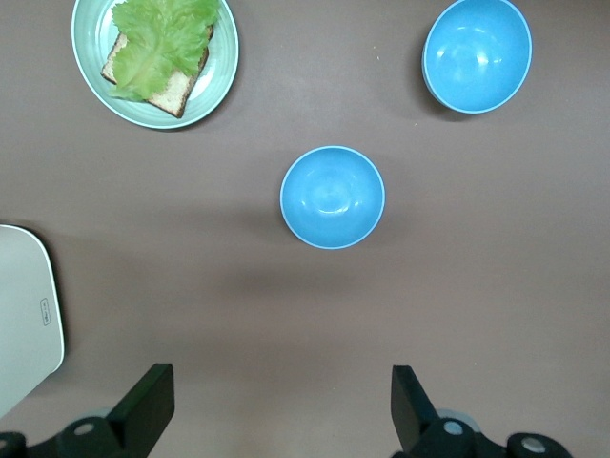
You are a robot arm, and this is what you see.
further back: the green plate at (224, 72) or point (510, 426): Point (510, 426).
point (318, 141) depth (from camera): 51 cm.
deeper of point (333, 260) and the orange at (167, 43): Not visible.
